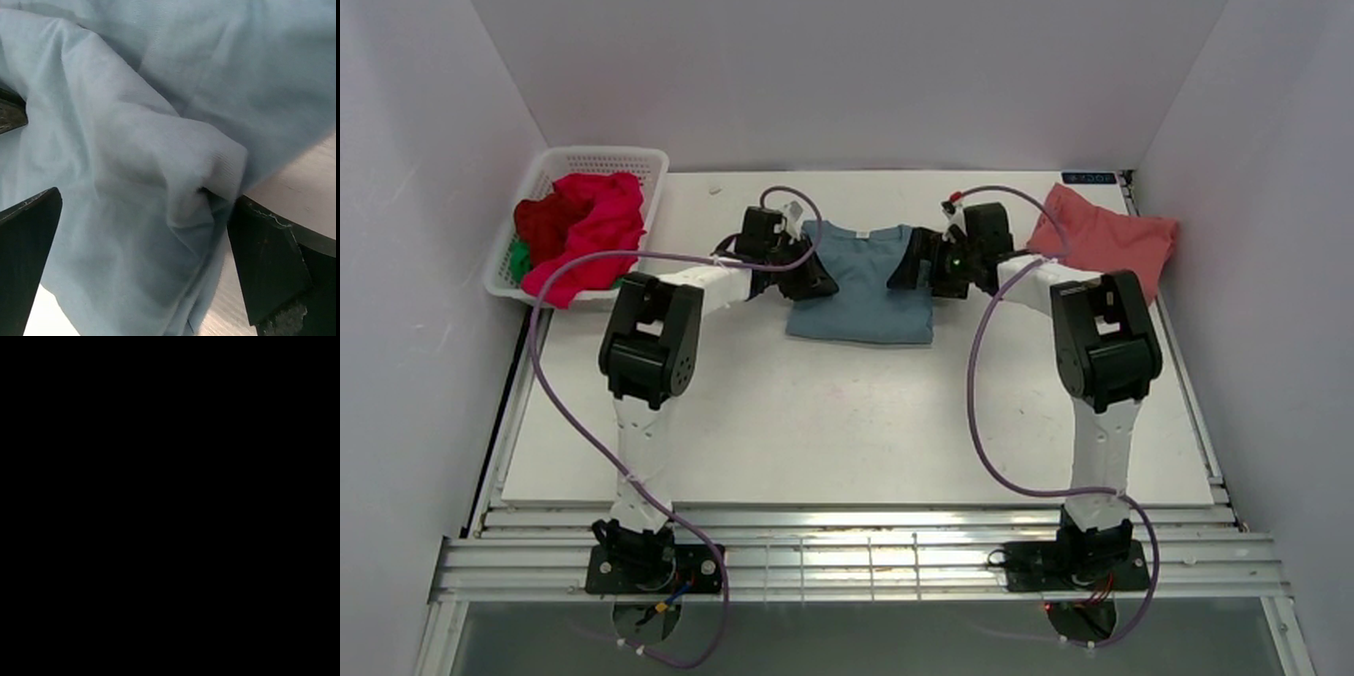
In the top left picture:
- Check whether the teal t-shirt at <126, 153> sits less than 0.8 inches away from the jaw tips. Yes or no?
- no
